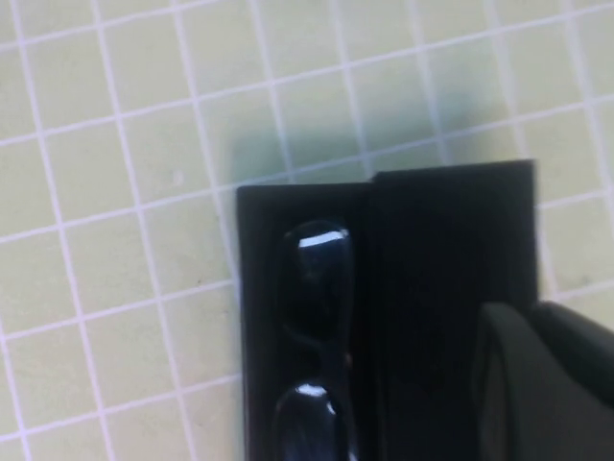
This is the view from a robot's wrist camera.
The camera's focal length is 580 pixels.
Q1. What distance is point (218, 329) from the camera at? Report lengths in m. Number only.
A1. 0.300

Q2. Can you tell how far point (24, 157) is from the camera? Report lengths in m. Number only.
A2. 0.295

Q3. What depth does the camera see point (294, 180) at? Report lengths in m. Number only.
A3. 0.309

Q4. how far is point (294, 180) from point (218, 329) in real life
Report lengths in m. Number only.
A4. 0.088

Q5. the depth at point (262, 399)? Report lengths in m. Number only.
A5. 0.271

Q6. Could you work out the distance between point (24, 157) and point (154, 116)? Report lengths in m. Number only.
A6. 0.067

